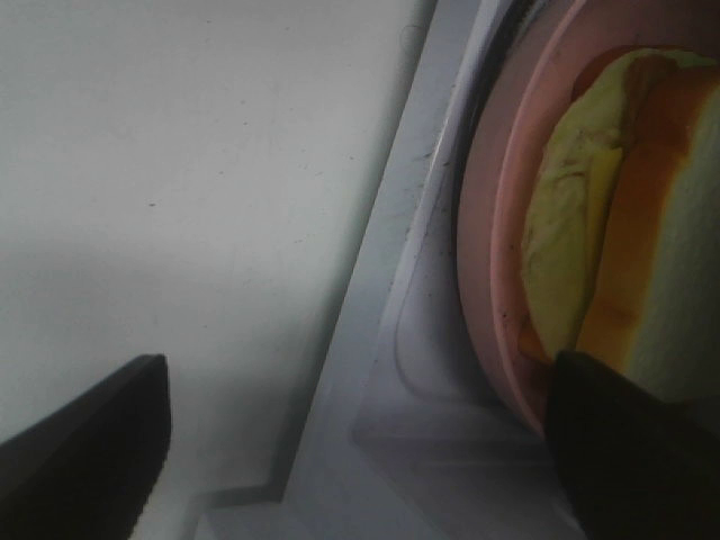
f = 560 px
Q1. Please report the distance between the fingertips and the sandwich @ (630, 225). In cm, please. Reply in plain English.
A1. The straight-line distance between the gripper tips and the sandwich @ (630, 225) is 14.9 centimeters.

